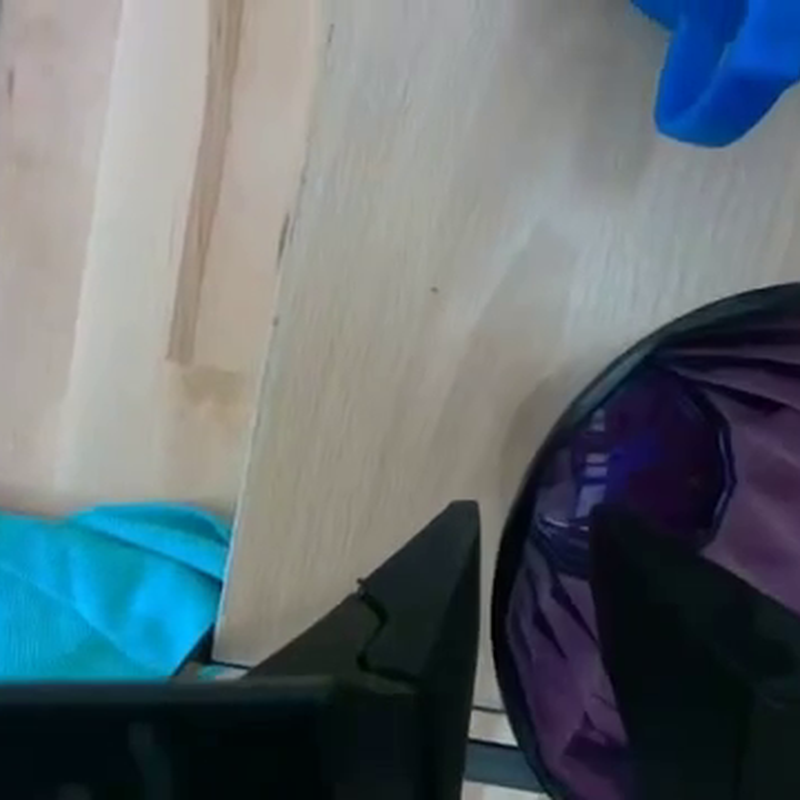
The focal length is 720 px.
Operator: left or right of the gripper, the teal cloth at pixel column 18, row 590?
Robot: For alignment with the teal cloth at pixel column 18, row 590, the direction of travel is left.
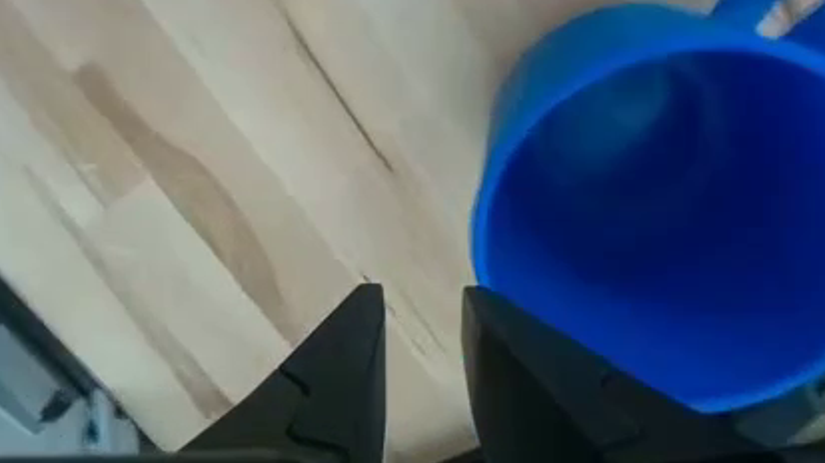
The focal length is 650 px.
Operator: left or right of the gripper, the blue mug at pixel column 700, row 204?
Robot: For alignment with the blue mug at pixel column 700, row 204, the direction of travel is right.
